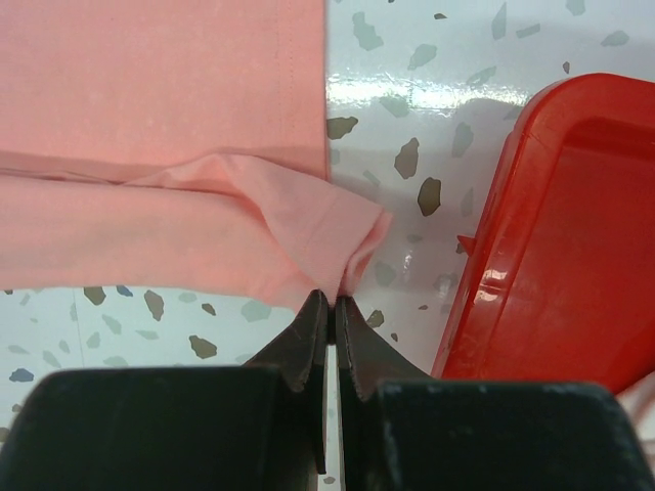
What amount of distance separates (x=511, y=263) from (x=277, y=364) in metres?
0.10

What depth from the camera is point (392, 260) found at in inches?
8.96

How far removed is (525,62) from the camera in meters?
0.19

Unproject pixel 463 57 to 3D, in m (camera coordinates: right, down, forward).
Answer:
(0.061, -0.094, 0.193)

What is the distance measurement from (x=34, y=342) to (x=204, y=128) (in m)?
0.19

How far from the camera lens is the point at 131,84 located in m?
0.21

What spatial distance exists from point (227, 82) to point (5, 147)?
13.9 centimetres

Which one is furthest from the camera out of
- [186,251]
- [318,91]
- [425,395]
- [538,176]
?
[186,251]

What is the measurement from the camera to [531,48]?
18.9cm

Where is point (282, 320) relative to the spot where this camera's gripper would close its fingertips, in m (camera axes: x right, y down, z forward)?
(-0.031, 0.024, 0.097)

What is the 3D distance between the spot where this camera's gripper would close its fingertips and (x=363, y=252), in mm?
31

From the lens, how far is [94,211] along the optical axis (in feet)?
0.73

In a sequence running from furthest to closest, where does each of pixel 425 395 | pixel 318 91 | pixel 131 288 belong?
pixel 131 288 → pixel 318 91 → pixel 425 395

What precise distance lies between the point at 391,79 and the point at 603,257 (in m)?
0.14

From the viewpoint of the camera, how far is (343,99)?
0.670 feet

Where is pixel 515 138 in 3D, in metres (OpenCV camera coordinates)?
(0.061, -0.038, 0.135)

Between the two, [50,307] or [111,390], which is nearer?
[111,390]

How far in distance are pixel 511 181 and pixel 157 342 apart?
0.23 metres

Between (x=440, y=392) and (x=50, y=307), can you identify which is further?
(x=50, y=307)

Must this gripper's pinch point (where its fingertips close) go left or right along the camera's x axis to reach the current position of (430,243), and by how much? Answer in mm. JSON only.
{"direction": "right", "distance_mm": 54}

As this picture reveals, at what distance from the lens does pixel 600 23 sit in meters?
0.18

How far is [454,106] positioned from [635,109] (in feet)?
0.29

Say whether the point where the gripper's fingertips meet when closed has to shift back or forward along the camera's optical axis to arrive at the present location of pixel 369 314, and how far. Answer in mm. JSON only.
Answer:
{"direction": "forward", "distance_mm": 90}

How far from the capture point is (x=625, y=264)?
8.31 inches

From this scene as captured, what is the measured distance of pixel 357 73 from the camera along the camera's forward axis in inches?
7.86

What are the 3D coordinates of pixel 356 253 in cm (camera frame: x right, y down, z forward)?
(0.9, 0.1, 16.9)

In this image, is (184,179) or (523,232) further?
(184,179)
